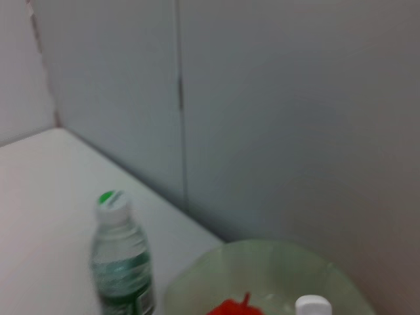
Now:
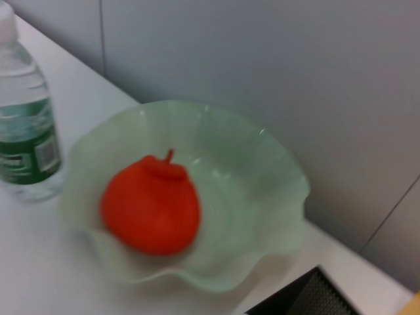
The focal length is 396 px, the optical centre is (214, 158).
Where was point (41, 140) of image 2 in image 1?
[142, 291]
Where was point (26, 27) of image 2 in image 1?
[122, 175]
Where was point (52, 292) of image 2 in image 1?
out of view
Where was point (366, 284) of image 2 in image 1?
out of view
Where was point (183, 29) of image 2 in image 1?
[250, 180]
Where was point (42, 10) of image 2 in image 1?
[135, 162]
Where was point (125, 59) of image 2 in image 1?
[202, 199]
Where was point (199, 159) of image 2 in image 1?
[272, 295]
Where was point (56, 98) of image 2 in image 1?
[147, 239]
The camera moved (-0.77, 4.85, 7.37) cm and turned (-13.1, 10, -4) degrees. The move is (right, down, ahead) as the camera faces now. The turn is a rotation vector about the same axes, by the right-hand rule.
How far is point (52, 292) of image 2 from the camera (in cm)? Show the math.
Match in image 1: out of view, so can't triangulate
Depth ~ 32.4 cm
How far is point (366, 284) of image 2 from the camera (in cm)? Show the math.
Match in image 1: out of view, so can't triangulate
Depth ~ 37.0 cm
